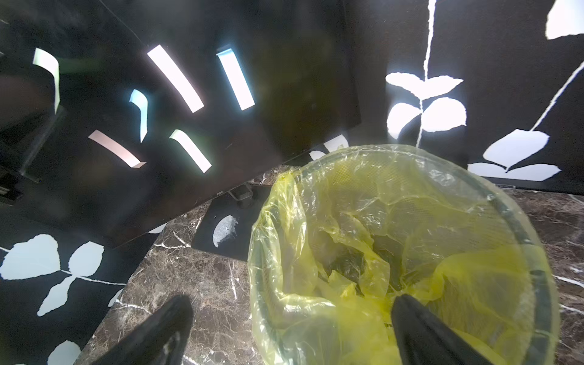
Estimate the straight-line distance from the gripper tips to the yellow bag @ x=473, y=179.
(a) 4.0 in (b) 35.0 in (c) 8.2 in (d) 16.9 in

(c)

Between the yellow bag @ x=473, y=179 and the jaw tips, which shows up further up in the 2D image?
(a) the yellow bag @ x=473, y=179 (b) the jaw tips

(a)

